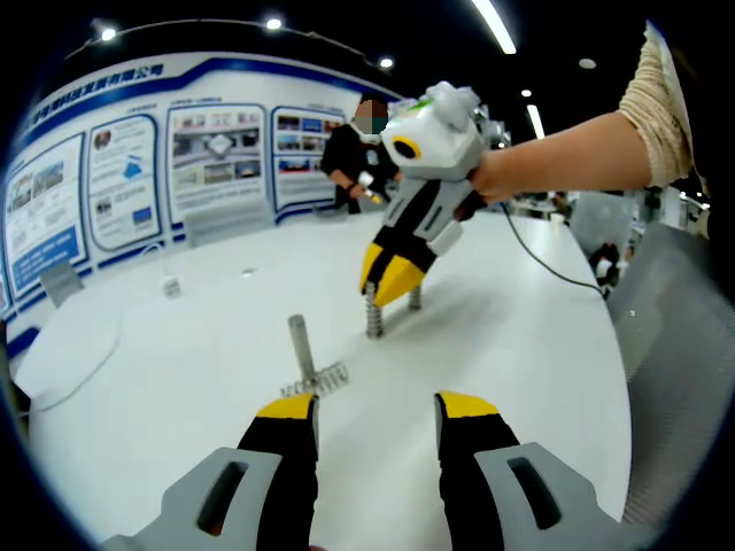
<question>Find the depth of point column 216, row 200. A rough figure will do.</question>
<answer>The camera is 169 centimetres from point column 216, row 200.</answer>
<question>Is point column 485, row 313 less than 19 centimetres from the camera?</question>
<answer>No</answer>
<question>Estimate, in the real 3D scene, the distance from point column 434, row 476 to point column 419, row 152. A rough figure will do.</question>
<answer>About 23 centimetres.</answer>
